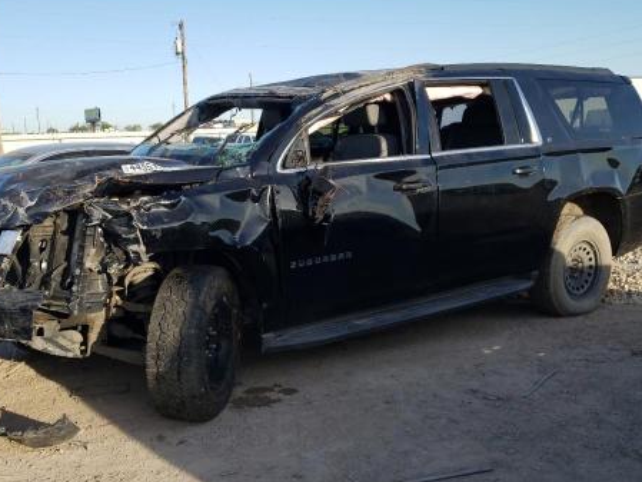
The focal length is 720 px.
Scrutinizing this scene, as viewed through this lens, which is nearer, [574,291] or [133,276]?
[133,276]

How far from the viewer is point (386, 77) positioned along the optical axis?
5.10 m

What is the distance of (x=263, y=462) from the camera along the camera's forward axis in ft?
11.9

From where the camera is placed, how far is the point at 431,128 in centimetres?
516

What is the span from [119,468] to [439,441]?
169 centimetres

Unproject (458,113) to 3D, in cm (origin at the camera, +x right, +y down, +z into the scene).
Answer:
(106, -98, 563)

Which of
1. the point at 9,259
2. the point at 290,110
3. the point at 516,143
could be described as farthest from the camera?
the point at 516,143

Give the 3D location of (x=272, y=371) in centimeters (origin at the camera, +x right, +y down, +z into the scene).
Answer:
(-34, 92, 500)

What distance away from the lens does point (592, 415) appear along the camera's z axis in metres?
4.17

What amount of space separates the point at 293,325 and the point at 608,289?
3946 millimetres

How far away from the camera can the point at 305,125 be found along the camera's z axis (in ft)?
15.0

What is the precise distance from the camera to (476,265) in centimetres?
545

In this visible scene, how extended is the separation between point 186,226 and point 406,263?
1.67 meters

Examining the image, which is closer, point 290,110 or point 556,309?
point 290,110

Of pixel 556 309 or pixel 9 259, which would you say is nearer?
pixel 9 259

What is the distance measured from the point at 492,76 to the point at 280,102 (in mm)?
1845

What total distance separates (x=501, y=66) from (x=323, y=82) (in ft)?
5.33

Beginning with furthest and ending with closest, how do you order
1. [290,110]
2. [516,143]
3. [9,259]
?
1. [516,143]
2. [290,110]
3. [9,259]

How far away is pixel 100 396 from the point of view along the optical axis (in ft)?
15.0

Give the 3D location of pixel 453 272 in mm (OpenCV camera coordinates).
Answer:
(972, 231, 5314)

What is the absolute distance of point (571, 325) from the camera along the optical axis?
6012 mm

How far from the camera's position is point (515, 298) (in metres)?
6.78

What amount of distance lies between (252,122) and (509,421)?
104 inches
